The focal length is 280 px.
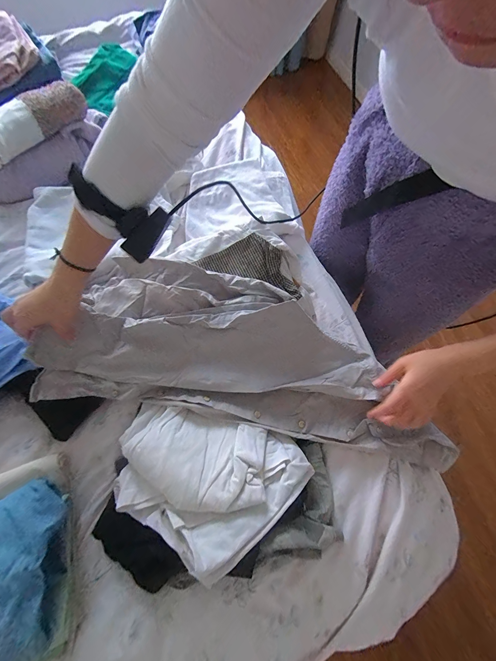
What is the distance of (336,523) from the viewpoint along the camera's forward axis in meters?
0.426

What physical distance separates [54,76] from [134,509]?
127.1 centimetres

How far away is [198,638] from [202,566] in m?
0.136

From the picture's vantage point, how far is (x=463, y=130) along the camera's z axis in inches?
8.82

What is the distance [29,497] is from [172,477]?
0.192 meters

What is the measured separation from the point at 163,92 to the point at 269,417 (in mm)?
443

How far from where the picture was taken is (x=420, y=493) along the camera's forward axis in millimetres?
448

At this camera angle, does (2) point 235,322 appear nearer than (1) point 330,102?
Yes

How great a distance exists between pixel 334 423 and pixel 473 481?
43.97 inches

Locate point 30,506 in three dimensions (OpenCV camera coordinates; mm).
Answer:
(-295, 238, 377)

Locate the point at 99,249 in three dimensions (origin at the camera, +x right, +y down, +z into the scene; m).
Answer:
(-0.195, -0.107, 0.367)

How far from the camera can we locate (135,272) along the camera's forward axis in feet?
1.775

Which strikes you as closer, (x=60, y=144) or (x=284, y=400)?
(x=284, y=400)

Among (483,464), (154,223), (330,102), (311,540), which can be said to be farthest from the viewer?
(330,102)

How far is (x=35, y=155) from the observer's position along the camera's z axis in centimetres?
66.1

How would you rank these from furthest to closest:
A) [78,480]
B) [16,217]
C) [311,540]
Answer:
[16,217]
[78,480]
[311,540]

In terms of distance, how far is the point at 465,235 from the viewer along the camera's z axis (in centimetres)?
41.5

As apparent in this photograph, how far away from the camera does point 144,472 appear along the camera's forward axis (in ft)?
1.354

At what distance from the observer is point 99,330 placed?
0.465 metres

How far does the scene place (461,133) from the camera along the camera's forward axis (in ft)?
0.747

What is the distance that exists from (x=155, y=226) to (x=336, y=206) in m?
0.361

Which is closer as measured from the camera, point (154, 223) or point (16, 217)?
point (154, 223)

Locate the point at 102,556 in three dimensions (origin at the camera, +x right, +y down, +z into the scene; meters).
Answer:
(-0.225, 0.350, 0.431)
